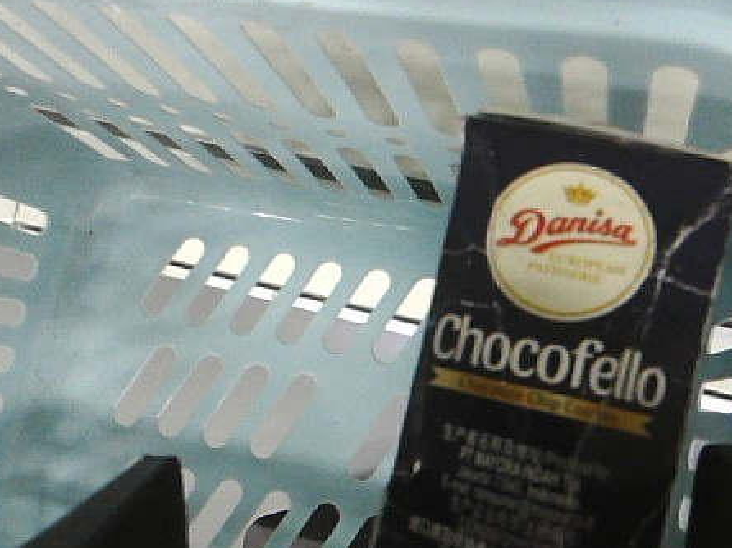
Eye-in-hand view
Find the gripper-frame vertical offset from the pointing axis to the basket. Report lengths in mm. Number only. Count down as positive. -24
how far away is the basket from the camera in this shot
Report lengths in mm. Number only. 264
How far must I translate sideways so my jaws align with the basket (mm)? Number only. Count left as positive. +79
